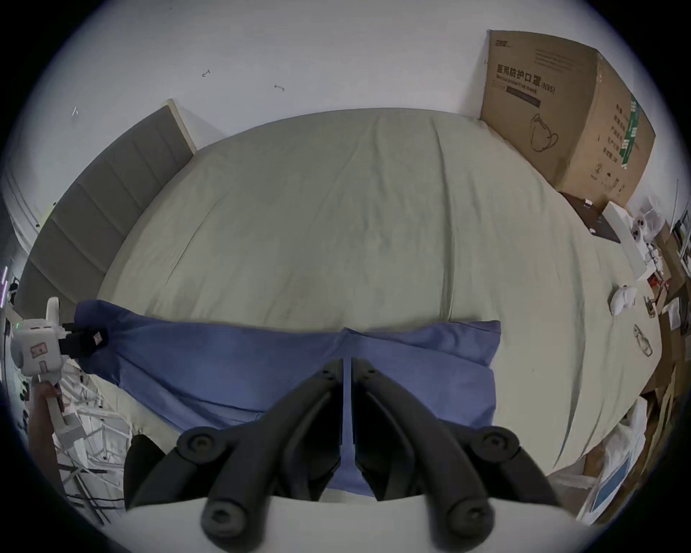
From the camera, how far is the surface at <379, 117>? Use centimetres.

59.1 centimetres

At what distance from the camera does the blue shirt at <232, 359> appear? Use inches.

8.2 inches

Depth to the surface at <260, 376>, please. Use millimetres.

192 millimetres

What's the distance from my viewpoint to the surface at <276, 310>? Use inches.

9.8 inches

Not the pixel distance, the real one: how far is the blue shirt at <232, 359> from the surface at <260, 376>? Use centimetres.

4.8 centimetres

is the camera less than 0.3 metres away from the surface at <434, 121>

Nope

